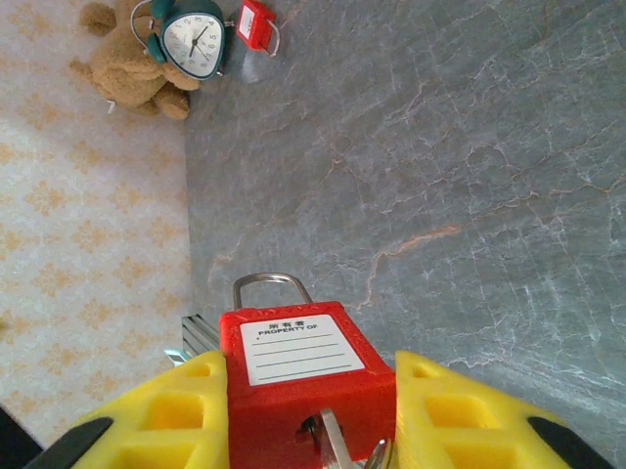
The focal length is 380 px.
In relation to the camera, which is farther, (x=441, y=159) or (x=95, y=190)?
(x=95, y=190)

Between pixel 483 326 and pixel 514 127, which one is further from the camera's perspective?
pixel 483 326

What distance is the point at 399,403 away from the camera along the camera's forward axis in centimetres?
6.7

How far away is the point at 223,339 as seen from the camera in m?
0.10

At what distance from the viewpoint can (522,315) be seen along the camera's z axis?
208 mm

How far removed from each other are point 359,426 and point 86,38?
0.80m

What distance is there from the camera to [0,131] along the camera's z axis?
598mm

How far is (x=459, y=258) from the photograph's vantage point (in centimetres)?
23.9

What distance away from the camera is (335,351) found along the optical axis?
0.307 ft

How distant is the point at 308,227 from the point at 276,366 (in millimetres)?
291

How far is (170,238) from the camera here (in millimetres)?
759

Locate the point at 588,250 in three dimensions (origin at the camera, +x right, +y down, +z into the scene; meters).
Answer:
(0.129, 0.009, 0.180)

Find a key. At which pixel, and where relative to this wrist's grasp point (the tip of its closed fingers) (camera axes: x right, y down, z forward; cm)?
(334,439), offset (0.3, 0.6, -1.7)

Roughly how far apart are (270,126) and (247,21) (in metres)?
0.11

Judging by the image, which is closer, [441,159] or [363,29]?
[441,159]

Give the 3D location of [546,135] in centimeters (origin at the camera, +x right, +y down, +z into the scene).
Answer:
(11.6, -4.9, 19.2)

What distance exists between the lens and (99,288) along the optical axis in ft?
2.27
